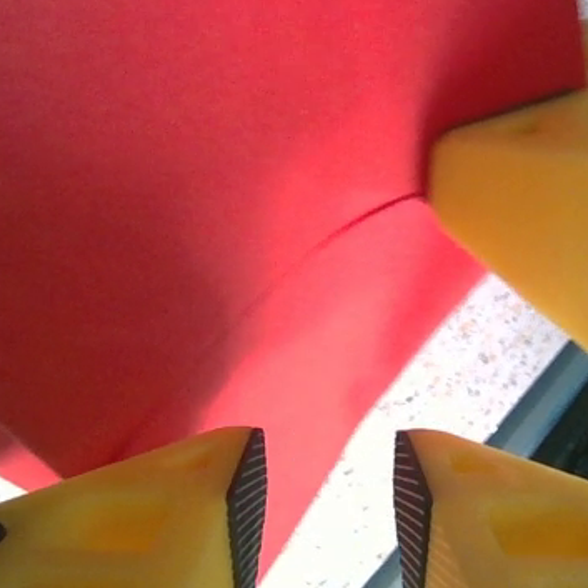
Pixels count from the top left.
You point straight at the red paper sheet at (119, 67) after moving 1.0 inches left and 2.2 inches up.
